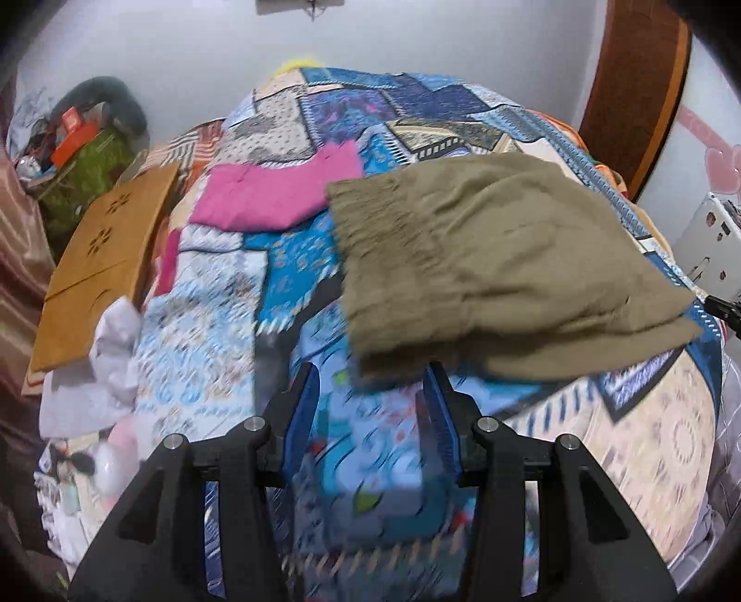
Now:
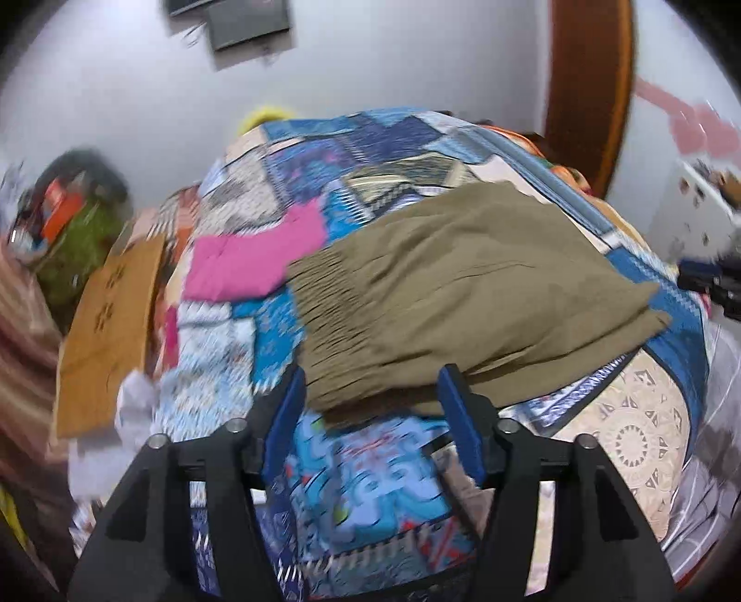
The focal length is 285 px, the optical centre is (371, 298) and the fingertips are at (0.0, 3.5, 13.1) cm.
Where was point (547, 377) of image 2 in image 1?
[615, 352]
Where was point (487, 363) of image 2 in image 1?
[571, 321]
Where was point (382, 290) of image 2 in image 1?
[449, 221]
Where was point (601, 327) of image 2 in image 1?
[658, 315]
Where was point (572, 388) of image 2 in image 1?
[637, 370]
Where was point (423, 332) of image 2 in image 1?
[512, 267]
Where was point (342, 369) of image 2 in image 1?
[407, 298]
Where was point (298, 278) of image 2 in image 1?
[341, 198]
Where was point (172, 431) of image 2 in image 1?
[152, 368]
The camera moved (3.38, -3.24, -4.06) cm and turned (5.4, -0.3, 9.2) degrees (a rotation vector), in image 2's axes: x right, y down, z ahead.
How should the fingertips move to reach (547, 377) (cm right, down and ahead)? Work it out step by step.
Match in image 1: (615, 352)
Lens distortion: too large to triangulate
Estimated depth ~ 15.0 cm
Right of the camera ~ 11.1 cm
Down from the camera ~ 5.0 cm
From the fingertips = (right, down, depth) - fingertips = (11.1, 5.0, 15.0) - (0.0, 3.5, 13.1) = (11.1, 1.5, 1.9) cm
Would the fingertips close on that exact spot? no
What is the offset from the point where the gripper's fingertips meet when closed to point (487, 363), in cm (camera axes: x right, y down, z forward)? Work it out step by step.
Match in image 1: (571, 321)
Lens distortion: too large to triangulate
Estimated depth ~ 15.9 cm
Right of the camera ~ 7.0 cm
Down from the camera ~ 3.9 cm
From the fingertips = (right, down, depth) - fingertips = (7.0, 3.9, 15.9) - (0.0, 3.5, 13.1) = (7.0, 0.4, 2.8) cm
Would the fingertips close on that exact spot? no
